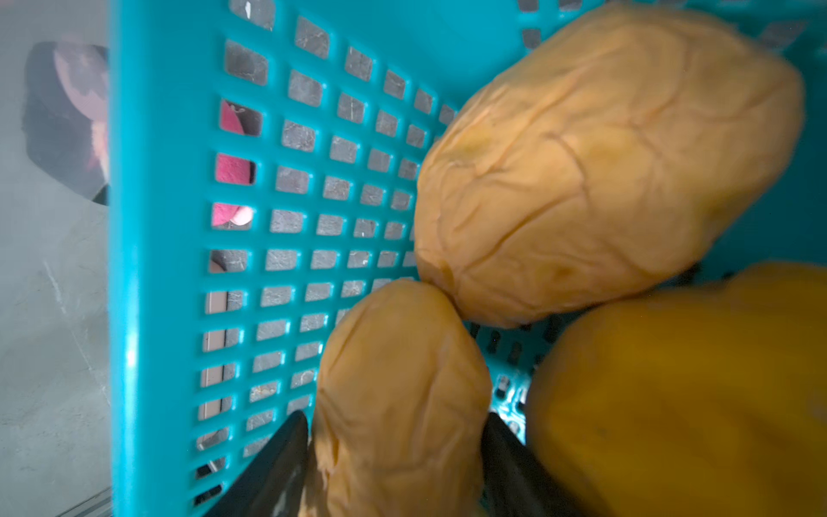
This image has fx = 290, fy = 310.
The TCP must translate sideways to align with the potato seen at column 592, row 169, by 1.5 in to the right.
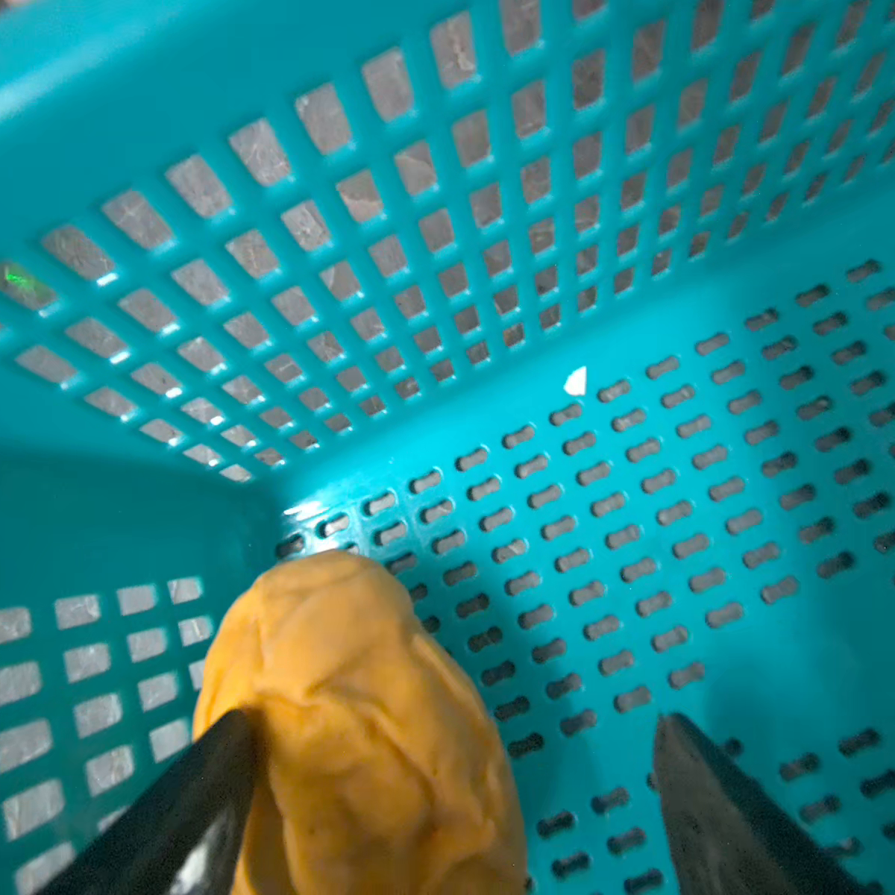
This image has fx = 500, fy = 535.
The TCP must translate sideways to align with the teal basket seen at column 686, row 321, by 2.4 in to the right.
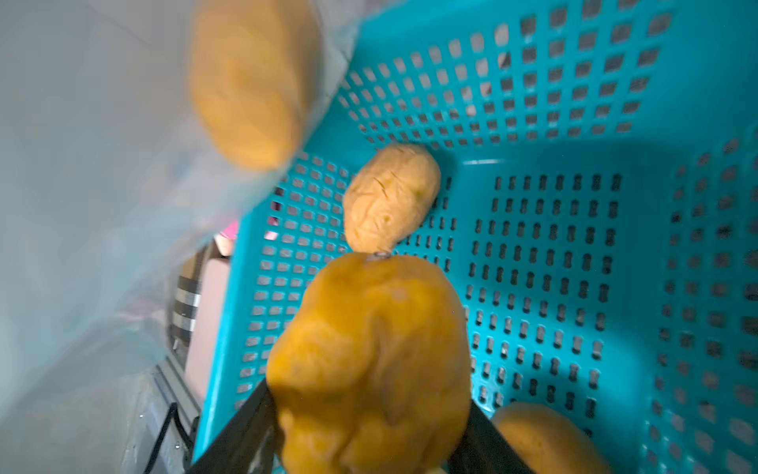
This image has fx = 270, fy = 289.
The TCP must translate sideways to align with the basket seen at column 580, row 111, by 4.3 in to the right.
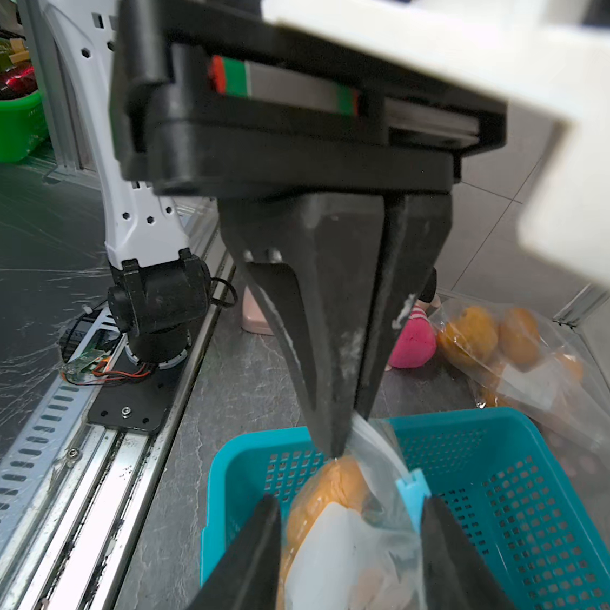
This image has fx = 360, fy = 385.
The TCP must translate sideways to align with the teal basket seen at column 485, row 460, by 6.0 in to the right.
